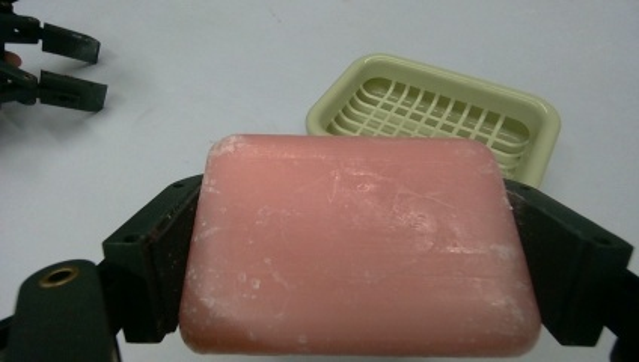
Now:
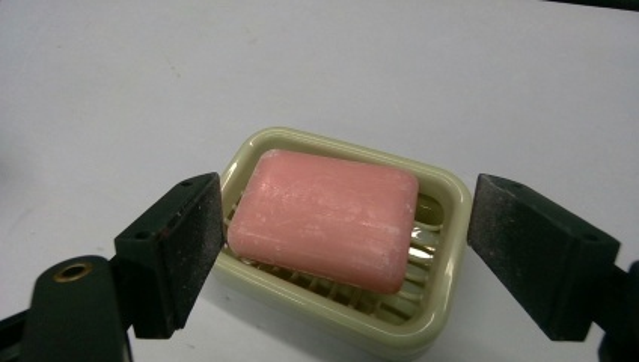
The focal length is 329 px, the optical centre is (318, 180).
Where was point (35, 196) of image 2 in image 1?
[156, 100]
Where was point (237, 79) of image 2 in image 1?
[333, 27]
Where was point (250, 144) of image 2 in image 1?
[359, 63]
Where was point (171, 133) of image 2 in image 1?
[273, 63]
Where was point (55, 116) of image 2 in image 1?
[170, 43]
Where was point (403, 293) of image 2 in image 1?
hidden
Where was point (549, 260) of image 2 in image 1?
on the gripper
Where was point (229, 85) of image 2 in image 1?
[326, 31]
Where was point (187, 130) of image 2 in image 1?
[288, 62]
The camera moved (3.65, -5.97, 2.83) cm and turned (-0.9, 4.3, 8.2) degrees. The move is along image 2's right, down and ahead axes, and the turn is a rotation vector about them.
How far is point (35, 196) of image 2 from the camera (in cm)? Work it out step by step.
In image 1: (156, 100)
Lens distortion: small
With the camera's turn undone = (156, 100) rotated by (0.9, -4.3, -8.2) degrees = (113, 118)
Shift in x = 113 - 35 = 78 px
Pixels from centre = 113 - 318 = -205 px
Depth = (focal length * move right - pixels from centre * move ahead) / shift = (329 * 3.65 - (-205) * 2.83) / 78 = (1200.85 - (-580.15)) / 78 = 1781 / 78 = 22.8 cm
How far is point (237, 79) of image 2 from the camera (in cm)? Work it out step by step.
In image 1: (333, 27)
Lens distortion: small
With the camera's turn undone = (333, 27) rotated by (0.9, -4.3, -8.2) degrees = (286, 22)
Shift in y = 22 - 79 = -57 px
Pixels from centre = 22 - 180 = -158 px
Depth = (focal length * move down - pixels from centre * move ahead) / shift = (329 * (-5.97) - (-158) * 2.83) / (-57) = (-1964.13 - (-447.14)) / (-57) = -1516.99 / (-57) = 26.6 cm
